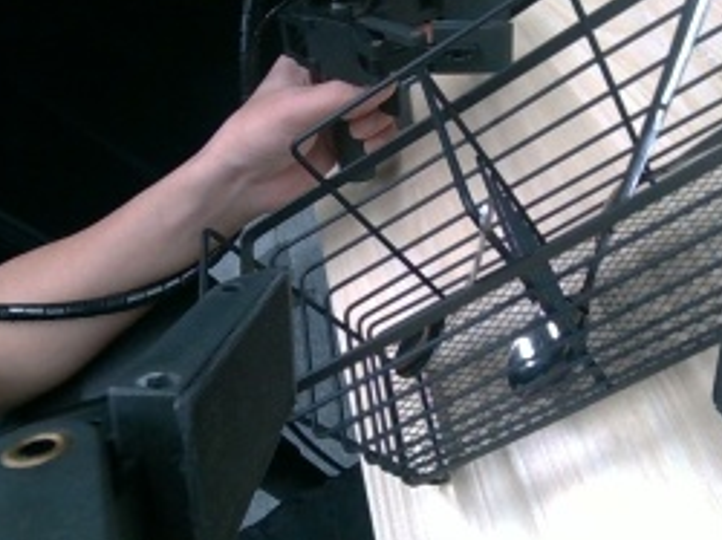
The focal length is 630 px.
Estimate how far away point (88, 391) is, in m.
0.412
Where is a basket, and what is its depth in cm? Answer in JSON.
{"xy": [677, 177], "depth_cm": 16.3}
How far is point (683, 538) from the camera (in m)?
0.238
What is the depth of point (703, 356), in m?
0.267
